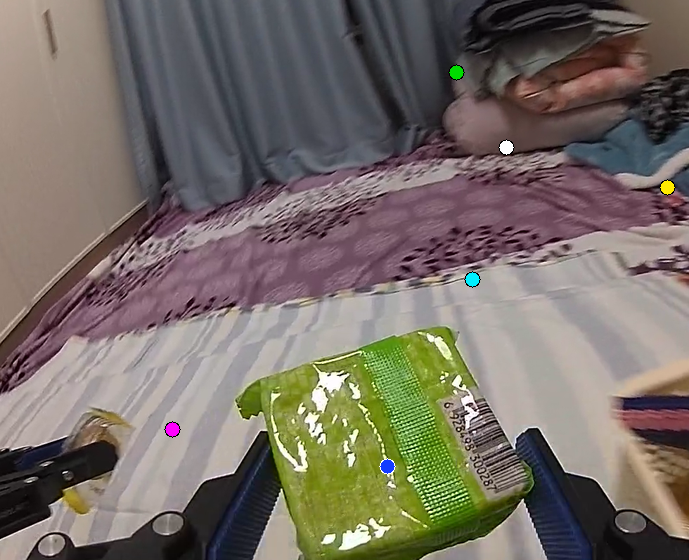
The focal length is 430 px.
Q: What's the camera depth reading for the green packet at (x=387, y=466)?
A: 0.092 metres
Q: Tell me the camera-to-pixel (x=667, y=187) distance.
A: 0.787 metres
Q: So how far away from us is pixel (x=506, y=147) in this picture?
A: 1.193 metres
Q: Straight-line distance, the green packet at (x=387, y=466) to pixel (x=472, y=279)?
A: 0.613 metres
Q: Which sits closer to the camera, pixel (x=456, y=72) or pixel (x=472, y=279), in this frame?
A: Pixel (x=472, y=279)
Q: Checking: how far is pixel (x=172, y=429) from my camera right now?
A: 0.420 metres
